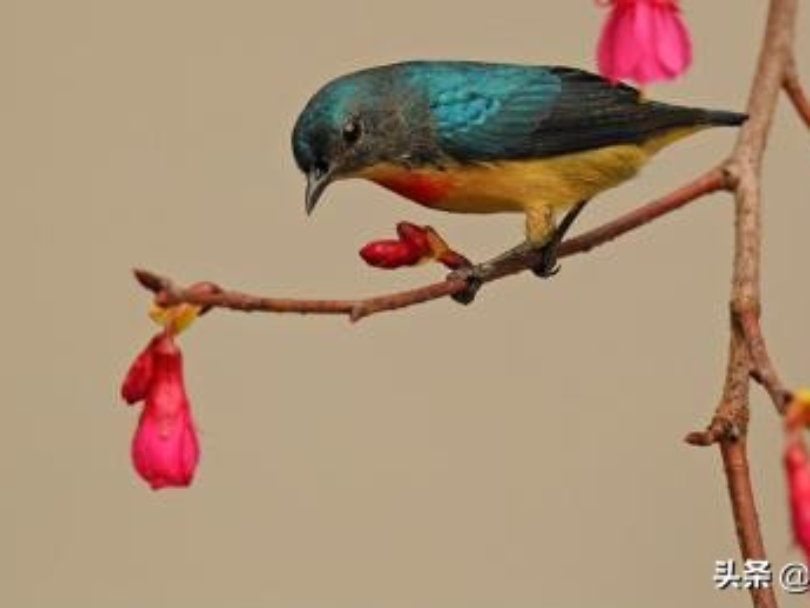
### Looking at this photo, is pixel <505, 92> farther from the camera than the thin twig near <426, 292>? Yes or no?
Yes

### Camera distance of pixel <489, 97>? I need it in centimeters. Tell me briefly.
Roughly 51.0 centimeters from the viewpoint.

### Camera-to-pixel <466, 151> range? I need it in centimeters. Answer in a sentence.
It's roughly 50.3 centimeters from the lens.

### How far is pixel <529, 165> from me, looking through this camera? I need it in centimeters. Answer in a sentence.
I'd say 50.3 centimeters.

